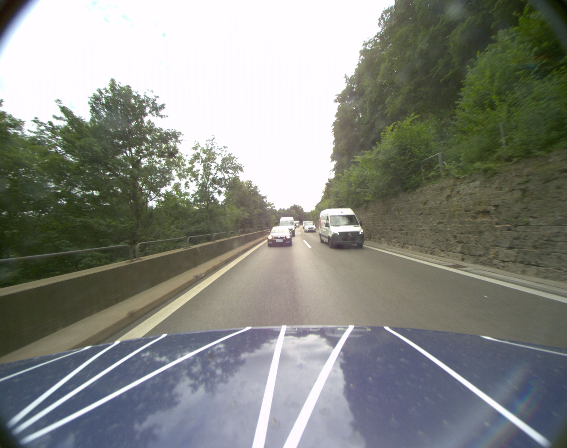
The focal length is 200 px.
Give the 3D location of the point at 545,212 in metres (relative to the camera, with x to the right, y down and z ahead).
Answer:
(6.47, -0.35, 4.95)

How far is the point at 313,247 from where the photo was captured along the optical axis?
44.8 ft

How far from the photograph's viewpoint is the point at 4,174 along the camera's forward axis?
667cm

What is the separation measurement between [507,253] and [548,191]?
1759 millimetres

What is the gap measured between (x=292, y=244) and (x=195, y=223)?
1223 centimetres

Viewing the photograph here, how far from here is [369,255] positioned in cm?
990

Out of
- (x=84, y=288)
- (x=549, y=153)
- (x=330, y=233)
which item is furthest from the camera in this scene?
(x=330, y=233)

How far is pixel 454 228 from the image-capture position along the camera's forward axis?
295 inches

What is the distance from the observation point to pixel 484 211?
648 centimetres

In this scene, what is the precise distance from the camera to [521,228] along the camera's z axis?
5.37 meters

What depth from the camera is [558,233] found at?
4.58 metres

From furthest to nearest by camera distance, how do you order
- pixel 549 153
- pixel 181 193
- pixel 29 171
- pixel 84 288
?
pixel 181 193, pixel 29 171, pixel 549 153, pixel 84 288

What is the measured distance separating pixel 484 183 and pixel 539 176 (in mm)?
1459

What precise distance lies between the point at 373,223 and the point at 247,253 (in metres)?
9.51

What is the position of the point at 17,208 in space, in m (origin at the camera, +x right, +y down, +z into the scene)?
(-10.49, -0.70, 7.83)

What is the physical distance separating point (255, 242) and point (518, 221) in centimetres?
1559

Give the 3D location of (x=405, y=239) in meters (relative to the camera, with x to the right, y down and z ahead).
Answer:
(6.31, 0.71, 10.41)

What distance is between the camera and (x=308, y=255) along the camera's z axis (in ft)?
34.5

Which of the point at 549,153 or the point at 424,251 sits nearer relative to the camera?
the point at 549,153

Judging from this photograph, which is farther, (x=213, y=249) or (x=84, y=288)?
(x=213, y=249)

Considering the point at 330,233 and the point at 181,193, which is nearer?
the point at 330,233

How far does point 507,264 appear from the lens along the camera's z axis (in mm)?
5481

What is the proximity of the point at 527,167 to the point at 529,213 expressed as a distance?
54.9 inches
